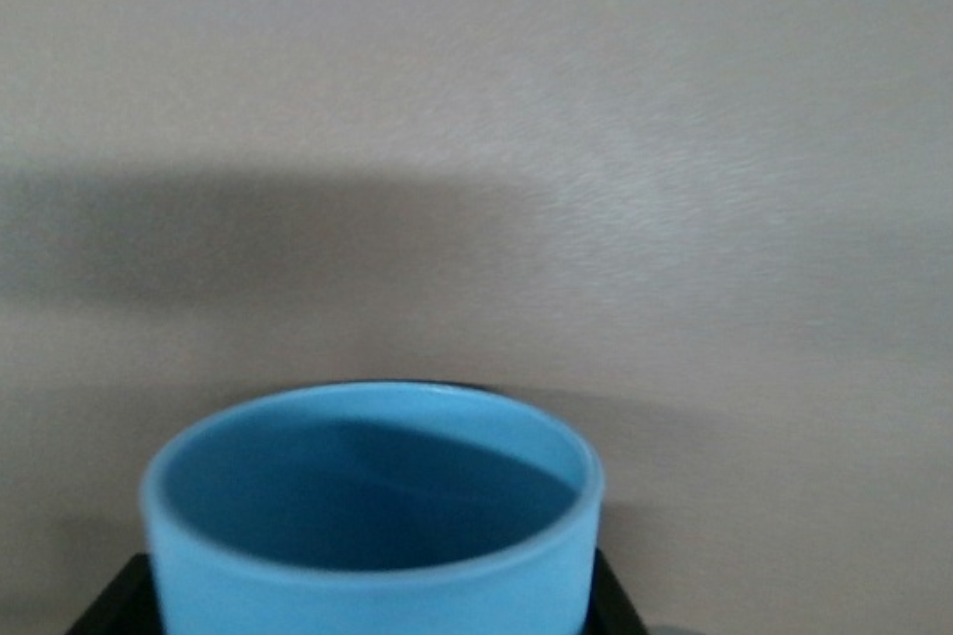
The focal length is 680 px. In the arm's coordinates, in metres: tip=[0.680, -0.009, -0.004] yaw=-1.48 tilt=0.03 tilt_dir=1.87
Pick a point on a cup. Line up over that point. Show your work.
Cup: at (376, 551)
Going straight down, the gripper lands at: (370, 563)
Error right in the image ≈ 0.001 m
Error up in the image ≈ 0.005 m
Image right, in the arm's axes = (cos(yaw), sin(yaw)) = (cos(-1.48), sin(-1.48)) = (0.091, -0.996)
Image up, in the arm's axes = (-sin(yaw), cos(yaw)) = (0.996, 0.091)
Move = error right × image right + error up × image up = 0.001 × (0.091, -0.996) + 0.005 × (0.996, 0.091) = (0.005, -0.001) m
Target = tip + move = (0.680, -0.009) + (0.005, -0.001) = (0.685, -0.010) m
Length of the move = √(0.005² + (-0.001)²) = 0.005 m
Lined up before the move (within 0.02 m)? 0.005 < 0.02, so yes
